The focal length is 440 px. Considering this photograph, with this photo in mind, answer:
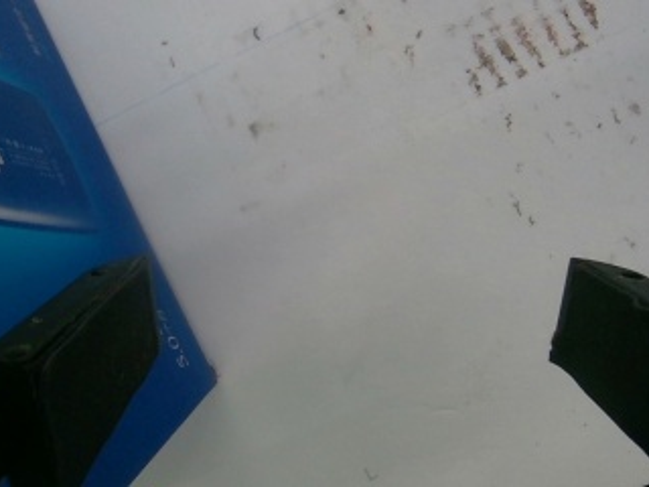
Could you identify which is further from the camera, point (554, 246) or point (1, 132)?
point (554, 246)

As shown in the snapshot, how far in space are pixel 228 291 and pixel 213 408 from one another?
2.65 inches

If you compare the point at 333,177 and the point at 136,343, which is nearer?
the point at 136,343

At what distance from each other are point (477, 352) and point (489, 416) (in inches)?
1.43

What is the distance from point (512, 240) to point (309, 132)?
0.12 metres

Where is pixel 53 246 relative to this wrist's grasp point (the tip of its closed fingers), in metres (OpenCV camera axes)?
(-0.107, -0.006, 0.046)

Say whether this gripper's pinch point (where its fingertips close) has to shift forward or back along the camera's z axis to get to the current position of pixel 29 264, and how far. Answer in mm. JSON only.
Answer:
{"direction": "forward", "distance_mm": 29}

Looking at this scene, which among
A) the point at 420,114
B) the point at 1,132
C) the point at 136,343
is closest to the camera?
the point at 136,343

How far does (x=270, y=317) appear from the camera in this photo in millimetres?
241

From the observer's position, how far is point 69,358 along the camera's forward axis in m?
0.06

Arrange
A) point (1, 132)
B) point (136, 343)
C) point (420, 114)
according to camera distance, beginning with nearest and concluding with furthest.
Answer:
1. point (136, 343)
2. point (1, 132)
3. point (420, 114)

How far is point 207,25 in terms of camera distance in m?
0.23

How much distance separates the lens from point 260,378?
0.796ft

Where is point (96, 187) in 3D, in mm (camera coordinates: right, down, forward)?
(-111, -27, 210)

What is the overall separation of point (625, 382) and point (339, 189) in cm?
17.3

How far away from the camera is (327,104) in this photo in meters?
0.23

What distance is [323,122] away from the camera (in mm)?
235

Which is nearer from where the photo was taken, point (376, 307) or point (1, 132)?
point (1, 132)

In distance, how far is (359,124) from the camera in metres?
0.23

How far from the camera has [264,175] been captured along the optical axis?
0.24m

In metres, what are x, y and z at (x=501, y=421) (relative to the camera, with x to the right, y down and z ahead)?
(0.095, 0.096, 0.239)

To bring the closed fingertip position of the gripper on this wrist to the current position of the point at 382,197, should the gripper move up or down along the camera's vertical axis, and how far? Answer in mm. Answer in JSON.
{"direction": "up", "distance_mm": 32}

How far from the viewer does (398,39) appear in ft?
0.76

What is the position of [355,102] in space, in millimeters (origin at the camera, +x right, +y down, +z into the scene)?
(16, -75, 234)

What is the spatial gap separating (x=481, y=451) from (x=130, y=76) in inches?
11.06

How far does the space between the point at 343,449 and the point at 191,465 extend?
87mm

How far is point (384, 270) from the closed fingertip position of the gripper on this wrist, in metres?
0.13
